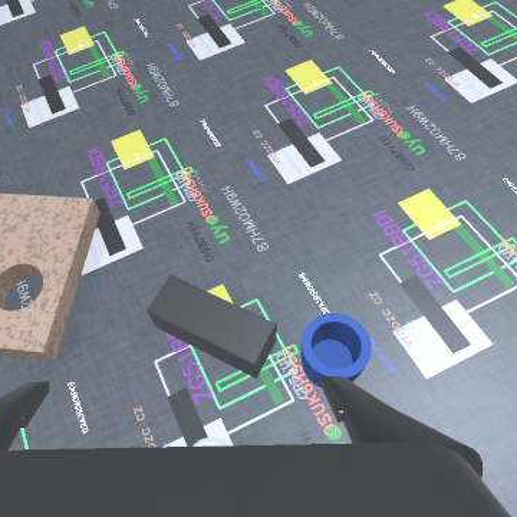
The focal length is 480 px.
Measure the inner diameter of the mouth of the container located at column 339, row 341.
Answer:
~25 millimetres
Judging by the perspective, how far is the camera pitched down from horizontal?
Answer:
~60 deg
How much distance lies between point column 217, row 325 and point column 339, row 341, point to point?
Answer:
~69 millimetres
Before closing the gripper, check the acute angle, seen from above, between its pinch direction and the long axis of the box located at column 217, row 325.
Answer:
~30 deg
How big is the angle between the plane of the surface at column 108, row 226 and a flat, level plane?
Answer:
~0 deg
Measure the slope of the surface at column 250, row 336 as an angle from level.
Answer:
~0 deg
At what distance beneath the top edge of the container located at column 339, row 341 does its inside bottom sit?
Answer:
~24 millimetres
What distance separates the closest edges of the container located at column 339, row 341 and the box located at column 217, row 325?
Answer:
~15 millimetres
